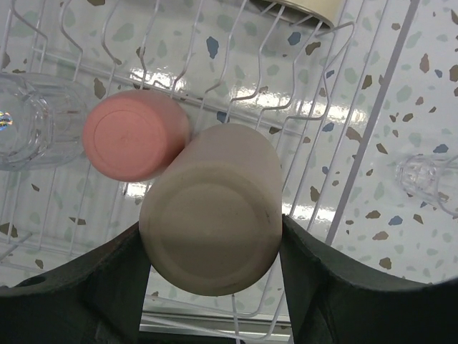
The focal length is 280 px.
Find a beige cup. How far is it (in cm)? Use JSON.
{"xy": [210, 214], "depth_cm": 11.2}
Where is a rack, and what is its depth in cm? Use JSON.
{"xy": [295, 123], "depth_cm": 31.3}
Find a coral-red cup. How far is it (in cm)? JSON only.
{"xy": [136, 132], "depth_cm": 17.2}
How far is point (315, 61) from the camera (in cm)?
30.4
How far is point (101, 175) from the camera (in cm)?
30.0
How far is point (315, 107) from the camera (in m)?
0.313
